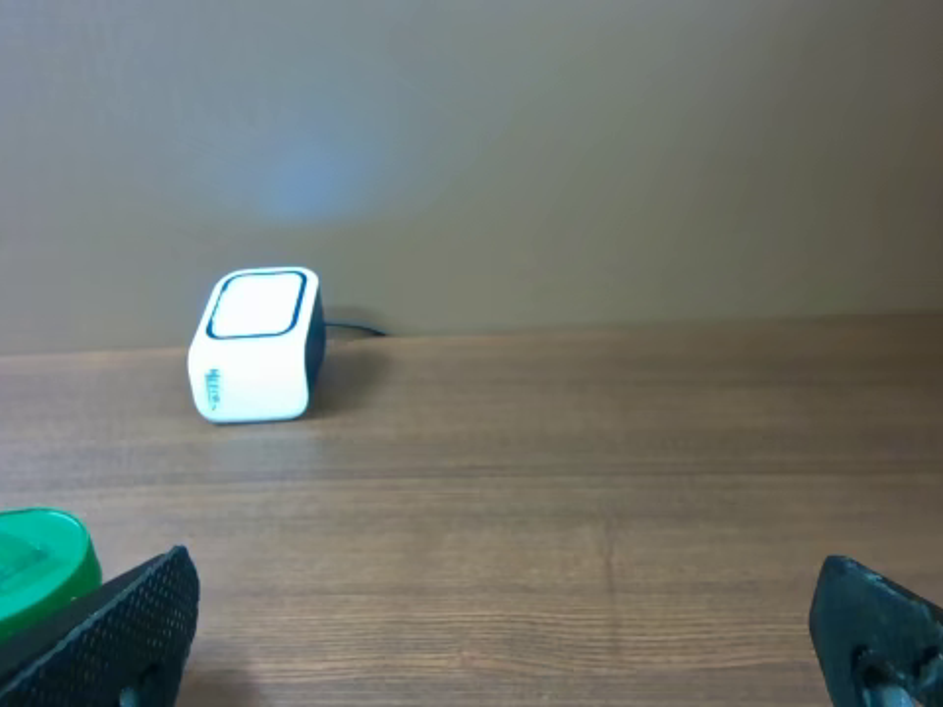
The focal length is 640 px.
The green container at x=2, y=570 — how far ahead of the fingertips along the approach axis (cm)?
11.3 centimetres
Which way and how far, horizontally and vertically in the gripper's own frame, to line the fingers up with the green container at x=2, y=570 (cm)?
left: 19.5 centimetres / down: 10.7 centimetres
